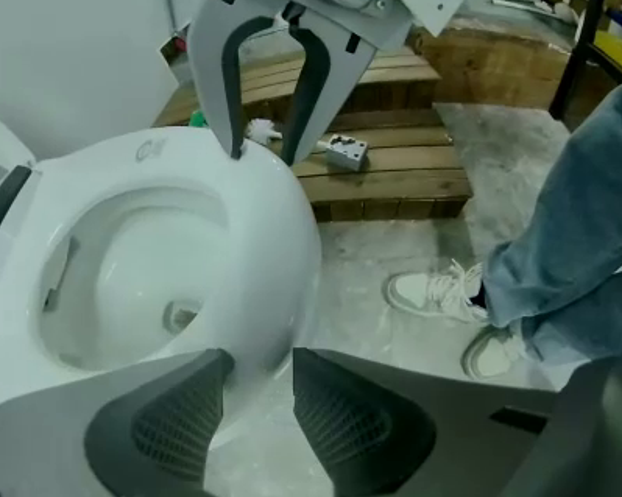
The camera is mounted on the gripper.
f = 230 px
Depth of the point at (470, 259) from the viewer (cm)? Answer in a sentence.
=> In this image, the depth of the point at (470, 259) is roughly 57.3 cm.
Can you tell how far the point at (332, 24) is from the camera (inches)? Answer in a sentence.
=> Relative to the camera, the point at (332, 24) sits at a depth of 3.6 in.
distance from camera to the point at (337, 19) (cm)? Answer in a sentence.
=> Measured from the camera, the point at (337, 19) is 8.9 cm away.
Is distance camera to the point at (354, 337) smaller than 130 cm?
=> Yes
